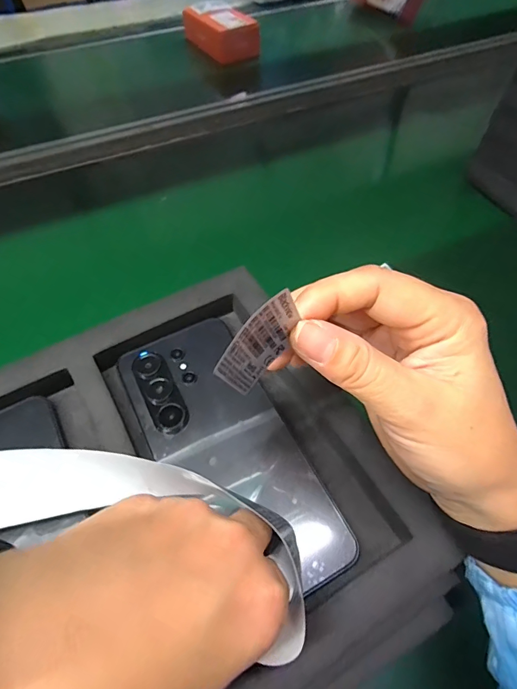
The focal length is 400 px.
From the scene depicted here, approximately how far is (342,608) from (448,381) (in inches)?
4.50

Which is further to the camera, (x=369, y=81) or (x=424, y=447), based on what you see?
(x=369, y=81)

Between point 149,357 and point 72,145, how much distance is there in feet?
1.985

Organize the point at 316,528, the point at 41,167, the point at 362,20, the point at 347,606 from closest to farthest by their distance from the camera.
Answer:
the point at 347,606 < the point at 316,528 < the point at 41,167 < the point at 362,20

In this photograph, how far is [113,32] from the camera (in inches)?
39.00

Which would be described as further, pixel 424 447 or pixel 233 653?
pixel 424 447

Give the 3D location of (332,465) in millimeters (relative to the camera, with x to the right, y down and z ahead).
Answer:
(43, 70, 235)

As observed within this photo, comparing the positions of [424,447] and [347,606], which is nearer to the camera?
[424,447]

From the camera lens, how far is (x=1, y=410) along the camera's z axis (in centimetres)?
24.0

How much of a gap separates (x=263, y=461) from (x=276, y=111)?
2.373ft

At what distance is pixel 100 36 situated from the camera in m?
0.990

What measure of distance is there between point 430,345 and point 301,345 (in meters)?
0.050

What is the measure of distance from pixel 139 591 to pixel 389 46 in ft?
4.025

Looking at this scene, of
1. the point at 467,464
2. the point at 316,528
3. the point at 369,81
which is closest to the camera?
the point at 467,464

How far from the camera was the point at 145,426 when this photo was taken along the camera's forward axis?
237mm

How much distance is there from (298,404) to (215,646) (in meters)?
0.151

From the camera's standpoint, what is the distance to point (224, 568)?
0.130m

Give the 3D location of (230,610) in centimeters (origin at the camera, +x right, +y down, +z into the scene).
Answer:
(-0.8, 8.0, 12.2)

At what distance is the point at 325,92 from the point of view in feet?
2.565

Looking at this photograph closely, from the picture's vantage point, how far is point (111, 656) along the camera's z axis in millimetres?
99

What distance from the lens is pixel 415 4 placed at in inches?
38.45

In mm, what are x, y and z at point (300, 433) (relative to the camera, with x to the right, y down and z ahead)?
(25, 54, 247)

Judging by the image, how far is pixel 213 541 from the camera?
0.449 ft
